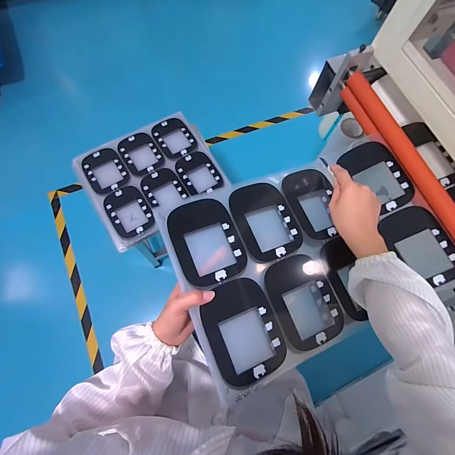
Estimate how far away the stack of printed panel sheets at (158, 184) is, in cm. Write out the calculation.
Edge pixels: (95, 208), (205, 142)
Real size ≈ 34.0 cm
Apparent size = √((205 − 95)² + (208 − 142)²) = 128 px
Focal length ≈ 270 px
Depth = focal length × real size / apparent size = 270 × 34.0 / 128 = 71.7 cm
